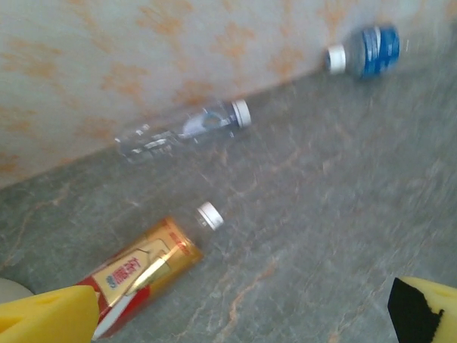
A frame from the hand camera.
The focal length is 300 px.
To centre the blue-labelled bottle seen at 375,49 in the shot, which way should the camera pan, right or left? Right.
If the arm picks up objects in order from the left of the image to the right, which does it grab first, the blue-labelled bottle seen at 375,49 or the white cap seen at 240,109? The white cap.
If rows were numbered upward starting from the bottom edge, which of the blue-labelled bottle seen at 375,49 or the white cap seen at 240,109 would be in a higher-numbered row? The blue-labelled bottle.
